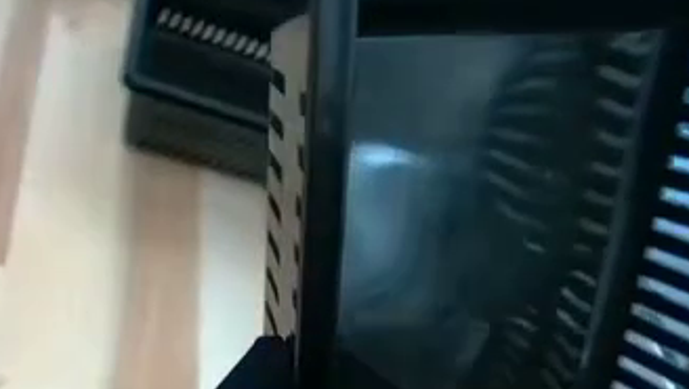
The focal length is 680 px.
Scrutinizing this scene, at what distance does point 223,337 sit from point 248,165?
0.10 meters

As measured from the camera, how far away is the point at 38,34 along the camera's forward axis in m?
0.36

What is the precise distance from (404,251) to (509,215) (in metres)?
0.03

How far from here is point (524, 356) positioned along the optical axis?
17.6 centimetres

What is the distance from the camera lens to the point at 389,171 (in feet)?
0.49

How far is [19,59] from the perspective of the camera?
0.34 m

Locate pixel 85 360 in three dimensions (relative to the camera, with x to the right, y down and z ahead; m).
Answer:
(-0.109, 0.070, 0.269)

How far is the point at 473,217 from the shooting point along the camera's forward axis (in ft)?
0.54

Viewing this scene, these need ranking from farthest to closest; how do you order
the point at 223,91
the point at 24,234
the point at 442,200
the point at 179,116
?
the point at 223,91 > the point at 179,116 > the point at 24,234 > the point at 442,200

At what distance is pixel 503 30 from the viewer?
0.15 meters

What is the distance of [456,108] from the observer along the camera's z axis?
154 millimetres

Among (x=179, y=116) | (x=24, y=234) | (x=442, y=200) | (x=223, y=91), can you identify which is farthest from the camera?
(x=223, y=91)

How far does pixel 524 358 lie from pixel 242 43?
0.28 m

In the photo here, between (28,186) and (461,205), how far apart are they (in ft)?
0.73

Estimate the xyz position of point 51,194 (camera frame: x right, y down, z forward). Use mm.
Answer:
(-139, -1, 306)

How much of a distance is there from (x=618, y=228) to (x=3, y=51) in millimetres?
304

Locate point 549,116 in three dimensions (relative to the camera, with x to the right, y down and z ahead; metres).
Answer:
(0.045, -0.017, 0.165)

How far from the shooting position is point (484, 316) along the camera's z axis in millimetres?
169

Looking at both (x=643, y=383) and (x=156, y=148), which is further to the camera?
(x=156, y=148)

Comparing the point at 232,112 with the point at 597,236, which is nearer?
the point at 597,236

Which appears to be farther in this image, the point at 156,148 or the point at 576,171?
the point at 156,148

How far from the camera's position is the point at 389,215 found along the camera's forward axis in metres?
0.15

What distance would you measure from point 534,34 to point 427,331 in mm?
69
